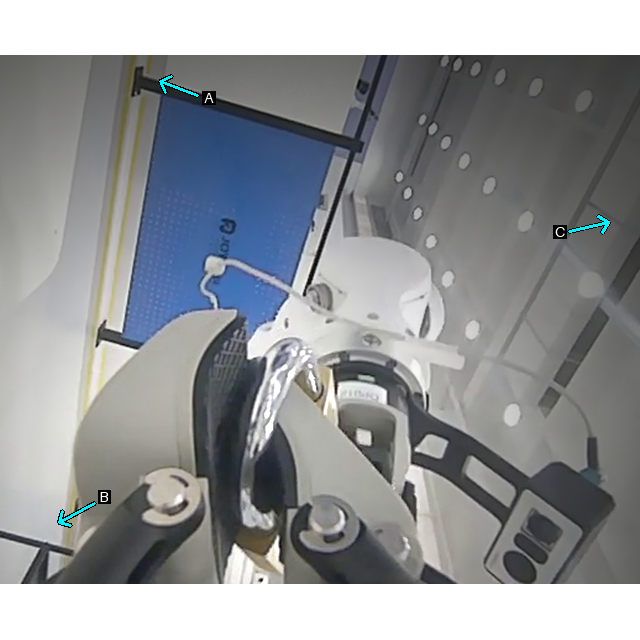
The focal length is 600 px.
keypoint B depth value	13.8 ft
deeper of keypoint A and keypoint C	keypoint C
